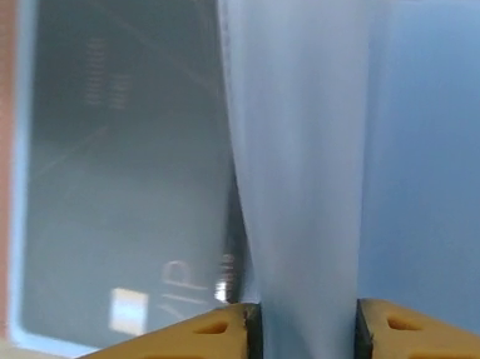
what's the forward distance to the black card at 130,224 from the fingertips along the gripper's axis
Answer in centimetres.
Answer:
2.4 centimeters
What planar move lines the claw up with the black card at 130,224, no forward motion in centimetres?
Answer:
Left 4.1 centimeters, up 0.6 centimeters
